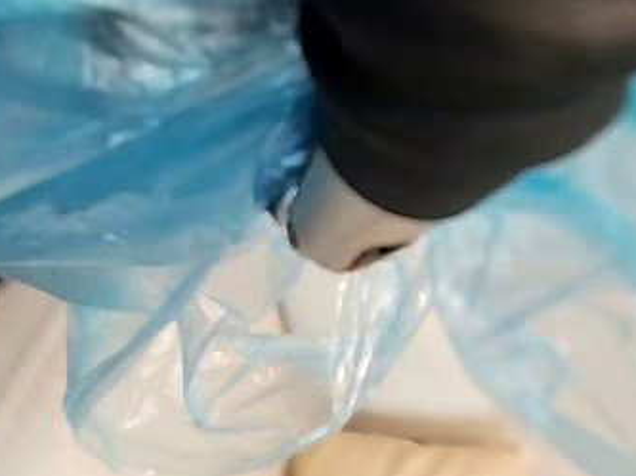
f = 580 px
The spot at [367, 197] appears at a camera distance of 8.9 centimetres.
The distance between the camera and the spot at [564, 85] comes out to 6.9 centimetres.
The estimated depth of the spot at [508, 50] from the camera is 6.4 centimetres.
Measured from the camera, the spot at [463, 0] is 6.2 centimetres away.
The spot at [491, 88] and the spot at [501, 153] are 1.0 centimetres apart.
